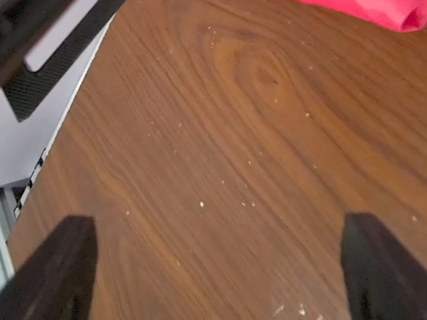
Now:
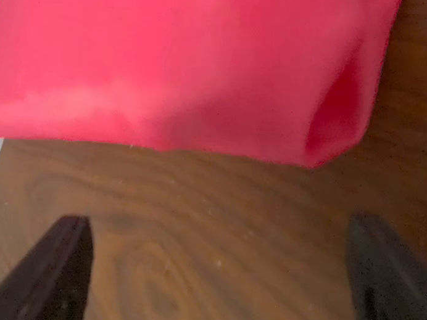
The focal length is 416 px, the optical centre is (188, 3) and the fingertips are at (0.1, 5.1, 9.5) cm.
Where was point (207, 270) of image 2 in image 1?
[302, 69]
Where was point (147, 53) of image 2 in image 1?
out of view
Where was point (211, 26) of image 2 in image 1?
out of view
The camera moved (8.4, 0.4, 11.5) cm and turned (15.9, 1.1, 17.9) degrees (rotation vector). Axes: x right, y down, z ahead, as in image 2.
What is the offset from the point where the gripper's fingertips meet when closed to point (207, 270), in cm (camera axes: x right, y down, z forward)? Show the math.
In image 1: (302, 69)
Lens distortion: small
With the camera's turn undone = (302, 69) rotated by (-15.9, -1.1, -17.9) degrees = (336, 152)
Disparity in x = 336 - 207 = 129 px
Pixels from centre = 336 - 188 = 148 px
Depth = (focal length * move right - pixels from centre * move ahead) / disparity = (416 * 8.4 - 148 * 11.5) / 129 = (3494.4 - 1702) / 129 = 1792.4 / 129 = 13.9 cm
Right of the camera ~ 0.6 cm
Down from the camera ~ 8.3 cm
Offset = (right, down, depth) - fingertips = (0.6, 8.3, 13.9) - (0.1, 5.1, 9.5) = (0.5, 3.2, 4.4) cm
Between the fingers? no
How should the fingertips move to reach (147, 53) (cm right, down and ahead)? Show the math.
In image 1: out of view, so can't triangulate
Estimated depth ~ 11.1 cm
Right of the camera = (x - centre x) * depth / focal length = (147 - 188) * 11.1 / 416 = -1.1 cm
Down from the camera = (y - centre y) * depth / focal length = (53 - 3) * 11.1 / 416 = 1.3 cm
Offset = (right, down, depth) - fingertips = (-1.1, 1.3, 11.1) - (0.1, 5.1, 9.5) = (-1.2, -3.8, 1.6) cm
Between the fingers? no
